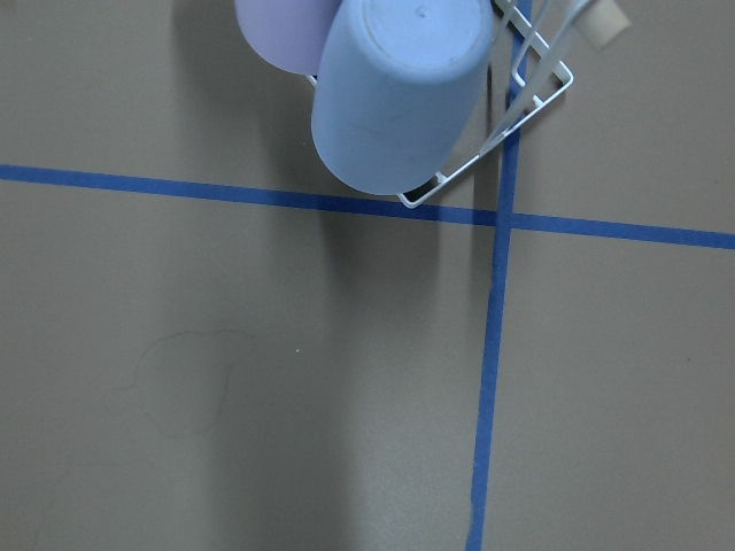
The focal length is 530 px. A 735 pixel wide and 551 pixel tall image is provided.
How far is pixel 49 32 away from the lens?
35.4 centimetres

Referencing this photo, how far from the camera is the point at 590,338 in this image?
1.143 ft

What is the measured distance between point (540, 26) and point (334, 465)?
31.9 cm

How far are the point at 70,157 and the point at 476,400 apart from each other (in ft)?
1.027

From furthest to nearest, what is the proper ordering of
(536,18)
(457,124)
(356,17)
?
(536,18) > (457,124) > (356,17)

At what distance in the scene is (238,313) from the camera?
0.350 meters

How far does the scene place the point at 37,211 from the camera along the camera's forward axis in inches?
13.87

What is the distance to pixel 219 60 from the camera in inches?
13.90

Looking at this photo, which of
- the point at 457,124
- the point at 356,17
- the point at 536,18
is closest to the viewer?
the point at 356,17

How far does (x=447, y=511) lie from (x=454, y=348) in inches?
4.20

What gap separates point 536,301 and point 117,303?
0.908 ft

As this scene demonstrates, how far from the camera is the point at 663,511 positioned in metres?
0.346

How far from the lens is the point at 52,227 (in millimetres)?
352

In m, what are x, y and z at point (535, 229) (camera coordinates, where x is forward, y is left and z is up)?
(0.350, -0.111, 0.029)

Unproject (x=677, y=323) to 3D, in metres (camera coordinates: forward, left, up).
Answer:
(0.348, -0.203, -0.033)

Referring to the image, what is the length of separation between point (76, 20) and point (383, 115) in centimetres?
27.4

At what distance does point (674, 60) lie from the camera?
352 millimetres

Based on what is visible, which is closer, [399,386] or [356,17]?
[356,17]

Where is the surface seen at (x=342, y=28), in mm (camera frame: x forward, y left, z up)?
(191, 9, 88)

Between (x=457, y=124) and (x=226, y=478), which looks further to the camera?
(x=226, y=478)

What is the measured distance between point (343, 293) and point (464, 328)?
0.083m

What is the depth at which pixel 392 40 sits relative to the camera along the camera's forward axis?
0.607ft

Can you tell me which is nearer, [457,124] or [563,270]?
[457,124]
